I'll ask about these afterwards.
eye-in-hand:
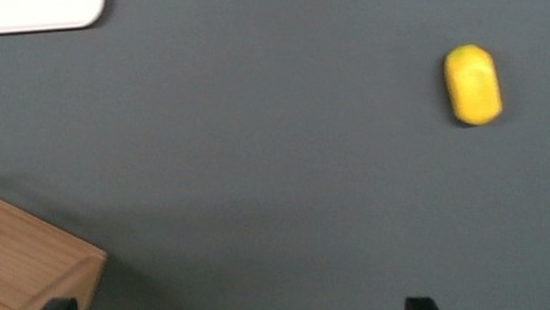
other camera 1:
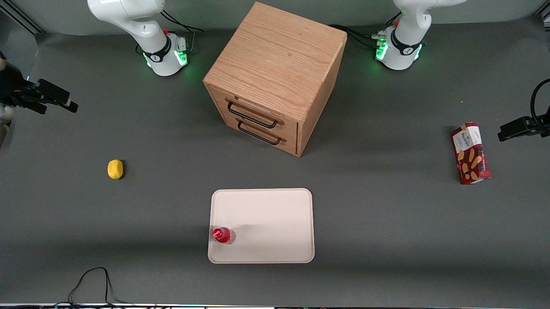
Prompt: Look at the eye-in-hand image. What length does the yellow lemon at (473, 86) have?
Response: Looks like 8.5 centimetres.

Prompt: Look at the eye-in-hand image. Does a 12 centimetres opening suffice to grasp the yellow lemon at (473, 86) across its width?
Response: Yes.

